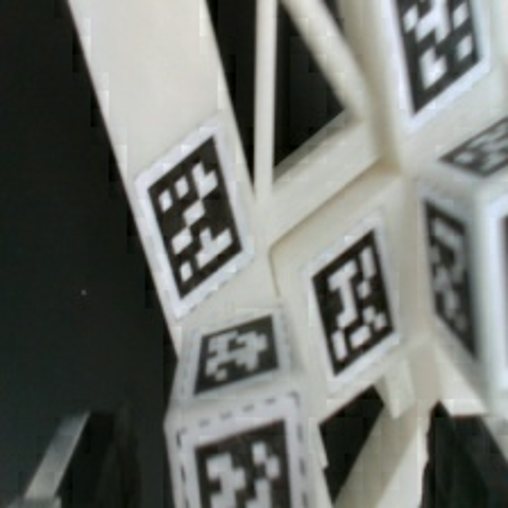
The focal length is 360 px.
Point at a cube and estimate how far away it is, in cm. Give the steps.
Position in the image: (236, 432)
Edge pixels: (167, 424), (304, 406)
Apparent span = sqrt((304 - 167)**2 + (424 - 406)**2) = 138 px
Actual span ~ 3.0 cm
Depth = focal length * actual span / apparent span = 360 * 3.0 / 138 = 7.8 cm
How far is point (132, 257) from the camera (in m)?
0.201
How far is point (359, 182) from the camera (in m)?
0.112
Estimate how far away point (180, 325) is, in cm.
10.2
